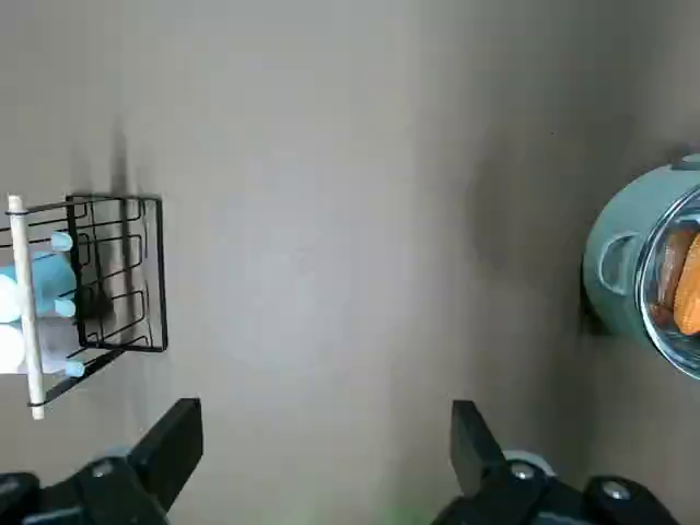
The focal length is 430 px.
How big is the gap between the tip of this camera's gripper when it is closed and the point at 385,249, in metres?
0.450

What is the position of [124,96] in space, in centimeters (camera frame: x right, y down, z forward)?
(-31.0, -23.4, 57.3)

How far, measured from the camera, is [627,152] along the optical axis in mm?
555

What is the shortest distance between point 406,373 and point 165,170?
451 mm

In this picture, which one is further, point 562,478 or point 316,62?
point 562,478

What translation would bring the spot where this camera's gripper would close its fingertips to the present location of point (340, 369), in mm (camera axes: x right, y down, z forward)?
(-8, 99, 477)

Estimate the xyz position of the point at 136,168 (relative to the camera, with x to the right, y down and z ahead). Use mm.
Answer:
(-302, -140, 591)

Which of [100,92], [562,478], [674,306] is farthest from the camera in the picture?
[562,478]

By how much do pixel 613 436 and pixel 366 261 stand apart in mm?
454

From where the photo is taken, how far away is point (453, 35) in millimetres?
539

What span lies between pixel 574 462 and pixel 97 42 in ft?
2.979

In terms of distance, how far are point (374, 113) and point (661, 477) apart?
686mm

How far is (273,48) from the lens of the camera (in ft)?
1.812

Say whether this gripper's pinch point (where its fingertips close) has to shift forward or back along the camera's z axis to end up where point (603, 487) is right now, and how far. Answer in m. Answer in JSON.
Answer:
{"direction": "back", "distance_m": 0.066}

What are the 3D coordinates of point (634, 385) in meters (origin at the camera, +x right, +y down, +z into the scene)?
(0.413, 0.171, 0.614)

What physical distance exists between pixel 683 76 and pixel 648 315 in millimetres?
322

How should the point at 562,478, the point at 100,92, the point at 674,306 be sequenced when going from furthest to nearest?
the point at 562,478 → the point at 100,92 → the point at 674,306

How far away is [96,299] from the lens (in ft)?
2.063

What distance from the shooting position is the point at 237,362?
64.0 cm

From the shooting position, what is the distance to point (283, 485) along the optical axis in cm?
67.7

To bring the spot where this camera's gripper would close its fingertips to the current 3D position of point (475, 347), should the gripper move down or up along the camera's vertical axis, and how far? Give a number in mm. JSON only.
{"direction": "down", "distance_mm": 64}

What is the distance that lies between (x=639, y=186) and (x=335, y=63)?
0.409 metres

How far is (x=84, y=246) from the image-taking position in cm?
61.3

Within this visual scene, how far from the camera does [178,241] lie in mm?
608

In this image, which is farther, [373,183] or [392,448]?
[392,448]

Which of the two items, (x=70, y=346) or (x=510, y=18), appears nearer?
(x=510, y=18)

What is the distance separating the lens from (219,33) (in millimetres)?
552
